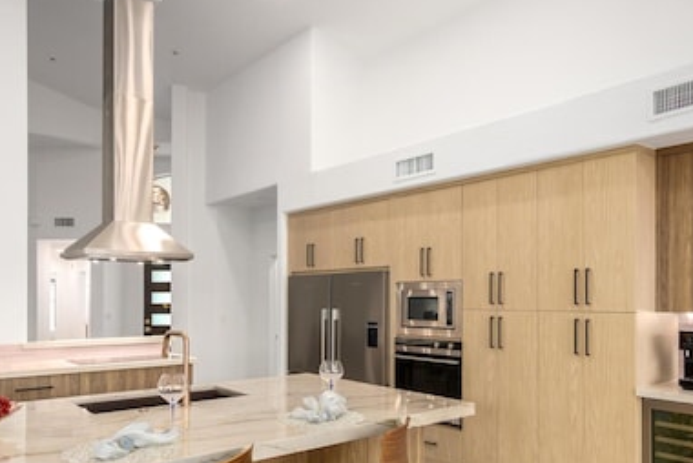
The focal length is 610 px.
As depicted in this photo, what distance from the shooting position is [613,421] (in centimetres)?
342

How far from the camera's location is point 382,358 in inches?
195

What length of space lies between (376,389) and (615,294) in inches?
59.5

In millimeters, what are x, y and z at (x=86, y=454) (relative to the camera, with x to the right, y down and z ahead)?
(-776, 670, 1780)

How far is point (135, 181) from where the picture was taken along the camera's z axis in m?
4.69

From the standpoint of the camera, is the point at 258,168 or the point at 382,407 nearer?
the point at 382,407

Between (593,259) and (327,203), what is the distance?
2.53 meters

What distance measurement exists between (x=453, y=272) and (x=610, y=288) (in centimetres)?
121

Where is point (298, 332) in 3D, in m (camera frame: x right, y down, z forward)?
(-0.46, 0.99, 5.83)

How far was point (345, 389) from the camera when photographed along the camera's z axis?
3.17 metres

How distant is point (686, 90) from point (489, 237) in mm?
1505

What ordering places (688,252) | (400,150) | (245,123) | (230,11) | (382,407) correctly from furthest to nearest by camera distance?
(245,123) > (230,11) > (400,150) > (688,252) > (382,407)

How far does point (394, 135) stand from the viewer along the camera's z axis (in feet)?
19.0

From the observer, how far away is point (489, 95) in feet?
16.3

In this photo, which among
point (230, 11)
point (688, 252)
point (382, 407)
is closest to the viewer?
point (382, 407)

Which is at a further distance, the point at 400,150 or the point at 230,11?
the point at 230,11

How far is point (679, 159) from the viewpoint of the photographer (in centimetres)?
357

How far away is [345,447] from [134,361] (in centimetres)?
253

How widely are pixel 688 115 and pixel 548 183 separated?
3.04 ft

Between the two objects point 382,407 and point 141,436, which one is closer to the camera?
point 141,436

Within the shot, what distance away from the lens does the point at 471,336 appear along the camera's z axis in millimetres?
4287

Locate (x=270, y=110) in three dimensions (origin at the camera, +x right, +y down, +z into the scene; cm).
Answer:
(-77, -122, 637)

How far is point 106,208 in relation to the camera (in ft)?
15.4
